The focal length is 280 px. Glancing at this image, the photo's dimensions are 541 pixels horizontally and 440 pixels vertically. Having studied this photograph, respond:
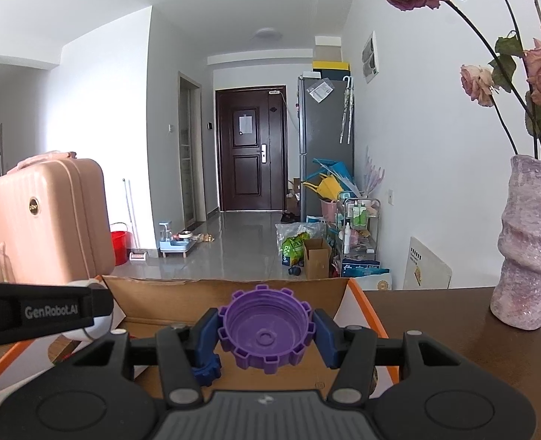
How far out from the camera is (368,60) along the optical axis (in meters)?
1.775

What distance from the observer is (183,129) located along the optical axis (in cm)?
342.7

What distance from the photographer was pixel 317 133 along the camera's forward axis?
272.3cm

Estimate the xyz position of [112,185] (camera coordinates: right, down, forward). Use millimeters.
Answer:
(-1629, -397, 2538)

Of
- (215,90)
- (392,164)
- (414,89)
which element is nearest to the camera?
(414,89)

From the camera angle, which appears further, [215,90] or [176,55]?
[215,90]

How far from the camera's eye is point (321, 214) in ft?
9.102

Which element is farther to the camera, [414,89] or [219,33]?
[219,33]

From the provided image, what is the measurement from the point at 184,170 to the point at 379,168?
2517mm

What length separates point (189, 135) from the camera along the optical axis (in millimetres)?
3696

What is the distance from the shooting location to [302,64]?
4.003m

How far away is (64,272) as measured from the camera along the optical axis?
0.322 m

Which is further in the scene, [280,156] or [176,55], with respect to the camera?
[280,156]

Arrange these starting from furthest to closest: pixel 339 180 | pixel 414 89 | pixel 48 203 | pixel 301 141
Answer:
pixel 301 141 > pixel 339 180 > pixel 414 89 > pixel 48 203

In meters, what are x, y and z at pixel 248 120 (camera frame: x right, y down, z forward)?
(-0.362, -1.652, 4.385)

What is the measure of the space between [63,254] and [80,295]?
30.8 centimetres

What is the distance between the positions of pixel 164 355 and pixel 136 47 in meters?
3.085

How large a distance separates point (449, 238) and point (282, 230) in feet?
6.200

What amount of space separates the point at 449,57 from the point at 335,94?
194.8 cm

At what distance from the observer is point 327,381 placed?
0.235 metres

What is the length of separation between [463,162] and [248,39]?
365.6 cm

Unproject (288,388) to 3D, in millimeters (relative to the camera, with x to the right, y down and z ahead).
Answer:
(18, 159, 229)

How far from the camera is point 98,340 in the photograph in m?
0.073
